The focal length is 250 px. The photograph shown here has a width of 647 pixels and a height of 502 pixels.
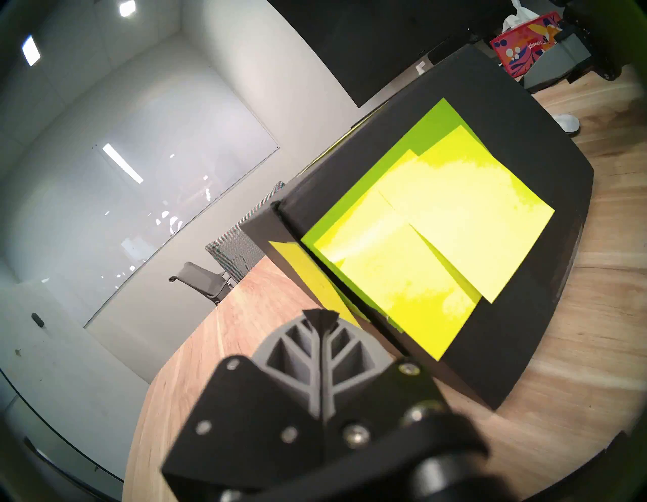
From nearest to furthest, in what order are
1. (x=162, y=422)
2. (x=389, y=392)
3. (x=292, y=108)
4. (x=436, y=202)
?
(x=389, y=392), (x=436, y=202), (x=162, y=422), (x=292, y=108)

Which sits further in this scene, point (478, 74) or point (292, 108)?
point (292, 108)

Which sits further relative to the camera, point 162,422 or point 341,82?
point 341,82

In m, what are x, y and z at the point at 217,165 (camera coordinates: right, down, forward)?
(-1.096, -0.880, 2.492)

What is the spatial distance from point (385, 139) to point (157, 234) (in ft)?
8.867

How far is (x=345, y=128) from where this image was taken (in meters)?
1.891

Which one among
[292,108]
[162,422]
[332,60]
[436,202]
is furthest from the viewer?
[292,108]

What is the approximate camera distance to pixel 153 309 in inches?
88.90

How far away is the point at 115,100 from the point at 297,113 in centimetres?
190.1

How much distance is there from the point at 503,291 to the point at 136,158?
9.653 feet

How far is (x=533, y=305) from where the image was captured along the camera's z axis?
0.119 m

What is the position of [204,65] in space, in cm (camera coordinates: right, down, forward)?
(-129.2, -202.4, 238.1)

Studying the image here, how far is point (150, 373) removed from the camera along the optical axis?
2232 mm

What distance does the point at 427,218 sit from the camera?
11.9 centimetres

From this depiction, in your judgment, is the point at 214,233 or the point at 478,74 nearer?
the point at 478,74

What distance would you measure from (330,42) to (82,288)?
287.5 centimetres

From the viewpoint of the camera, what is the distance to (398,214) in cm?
11.9

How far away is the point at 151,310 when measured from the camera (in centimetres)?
225.1

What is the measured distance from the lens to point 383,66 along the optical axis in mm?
1140

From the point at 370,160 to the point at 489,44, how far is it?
120.0 cm

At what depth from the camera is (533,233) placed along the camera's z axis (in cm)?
11.6

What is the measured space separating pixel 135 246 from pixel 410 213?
2765 millimetres

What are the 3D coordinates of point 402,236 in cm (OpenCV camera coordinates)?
(3.9, -0.6, 11.8)
